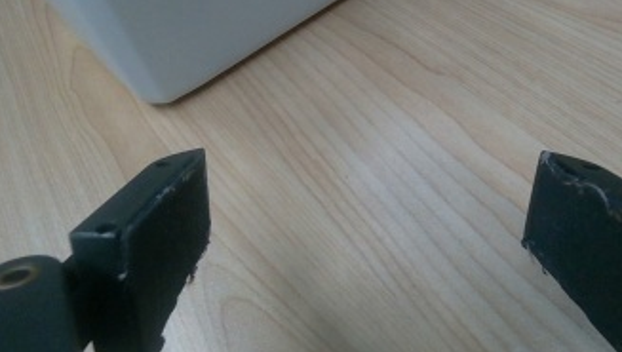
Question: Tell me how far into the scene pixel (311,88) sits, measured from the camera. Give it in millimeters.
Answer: About 192 mm.

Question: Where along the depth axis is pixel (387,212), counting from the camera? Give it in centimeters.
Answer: About 15.3 cm.

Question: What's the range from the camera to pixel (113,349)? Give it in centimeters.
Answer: About 7.1 cm.

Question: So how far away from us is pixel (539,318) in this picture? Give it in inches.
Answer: About 5.0 in.

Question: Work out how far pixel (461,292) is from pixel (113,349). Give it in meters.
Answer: About 0.104 m.

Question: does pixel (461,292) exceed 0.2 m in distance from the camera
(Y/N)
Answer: N.

